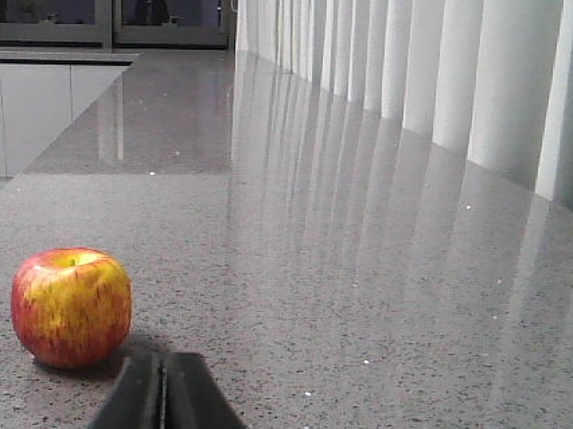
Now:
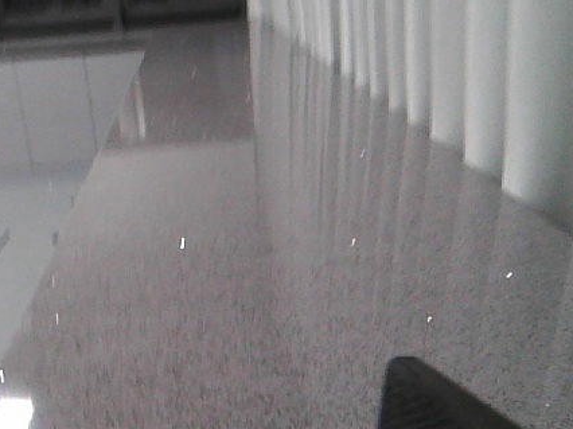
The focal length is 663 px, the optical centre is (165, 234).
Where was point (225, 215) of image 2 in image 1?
[197, 159]
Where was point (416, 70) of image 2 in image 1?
[392, 66]
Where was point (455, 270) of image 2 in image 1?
[417, 203]
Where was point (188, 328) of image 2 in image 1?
[152, 222]
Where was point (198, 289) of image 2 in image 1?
[165, 199]
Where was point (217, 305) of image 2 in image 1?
[182, 210]
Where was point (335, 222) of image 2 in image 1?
[305, 170]
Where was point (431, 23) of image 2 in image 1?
[409, 18]
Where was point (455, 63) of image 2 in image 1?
[430, 52]
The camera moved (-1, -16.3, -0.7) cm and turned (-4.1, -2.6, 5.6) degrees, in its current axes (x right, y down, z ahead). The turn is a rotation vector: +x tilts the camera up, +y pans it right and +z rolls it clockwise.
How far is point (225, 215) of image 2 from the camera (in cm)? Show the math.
In image 1: (197, 159)
Lens distortion: small
With the camera's turn undone = (197, 159) rotated by (4.1, 2.6, -5.6) degrees = (218, 106)
Shift in y = 106 − 215 = -109 px
Pixels from centre = 106 − 234 = -128 px
Depth = (focal length × move down − pixels from centre × move ahead) ÷ shift = (663 × (-16.3) − (-128) × (-0.7)) ÷ (-109) = (-10806.9 − 89.6) ÷ (-109) = -10896.5 ÷ (-109) = 100.0 cm
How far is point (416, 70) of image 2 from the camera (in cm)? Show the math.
In image 1: (392, 66)
Lens distortion: small
With the camera's turn undone = (392, 66) rotated by (4.1, 2.6, -5.6) degrees = (411, -13)
Shift in y = -13 − 70 = -83 px
Pixels from centre = -13 − 234 = -247 px
Depth = (focal length × move down − pixels from centre × move ahead) ÷ shift = (663 × (-16.3) − (-247) × (-0.7)) ÷ (-83) = (-10806.9 − 172.9) ÷ (-83) = -10979.8 ÷ (-83) = 132.3 cm
